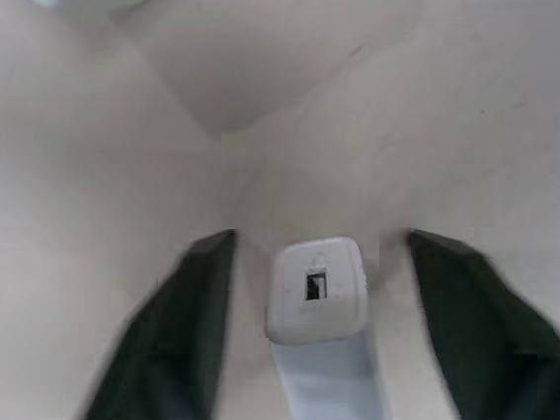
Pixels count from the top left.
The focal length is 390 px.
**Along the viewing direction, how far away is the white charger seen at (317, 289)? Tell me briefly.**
The white charger seen at (317, 289) lies at roughly 3.6 in from the camera.

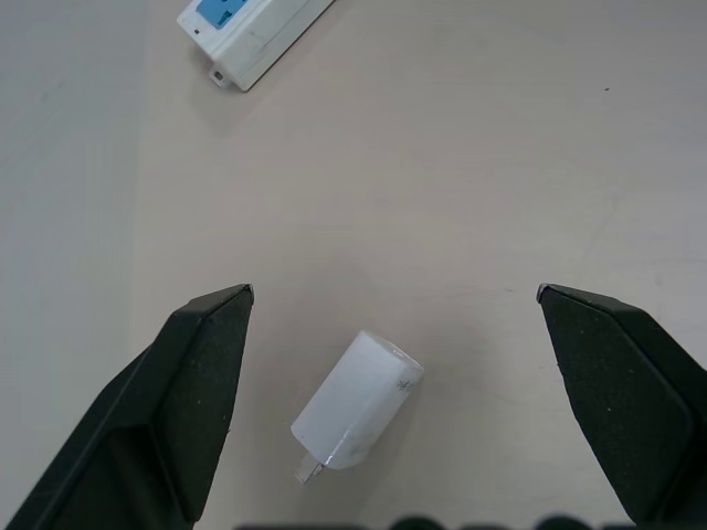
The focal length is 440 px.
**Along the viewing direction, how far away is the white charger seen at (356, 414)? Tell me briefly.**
The white charger seen at (356, 414) lies at roughly 5.4 in from the camera.

